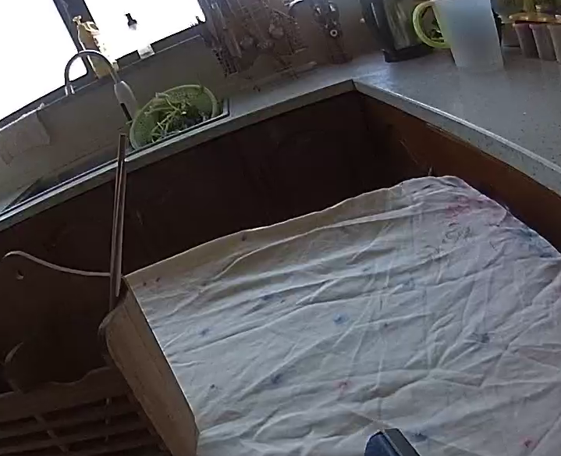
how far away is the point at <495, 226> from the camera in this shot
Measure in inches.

18.5 in

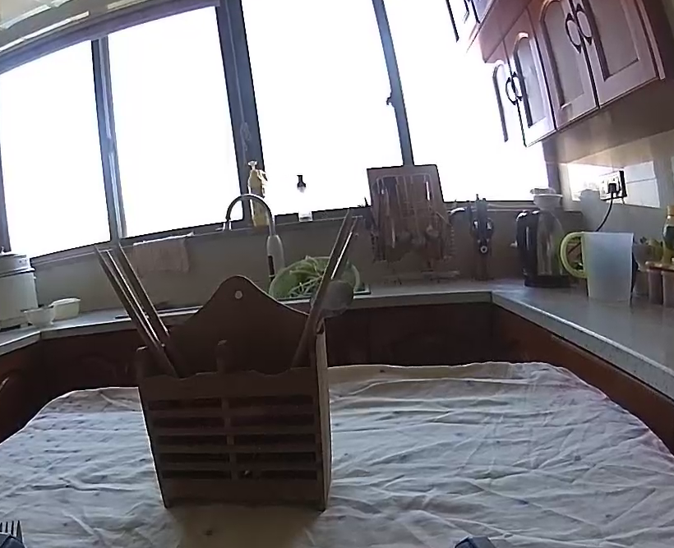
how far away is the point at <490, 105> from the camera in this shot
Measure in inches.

80.1 in

